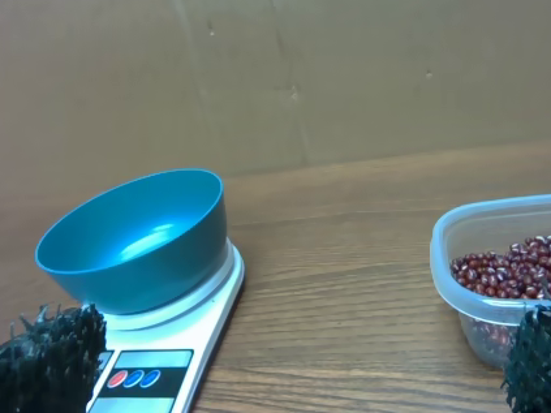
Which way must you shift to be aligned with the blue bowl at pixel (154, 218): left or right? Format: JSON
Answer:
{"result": "left"}
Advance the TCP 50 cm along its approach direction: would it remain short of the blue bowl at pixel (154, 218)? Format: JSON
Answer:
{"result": false}
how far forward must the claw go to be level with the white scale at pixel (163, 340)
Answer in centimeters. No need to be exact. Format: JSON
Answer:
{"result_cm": 18}
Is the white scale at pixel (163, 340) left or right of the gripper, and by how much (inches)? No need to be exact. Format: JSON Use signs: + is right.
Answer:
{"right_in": -5}
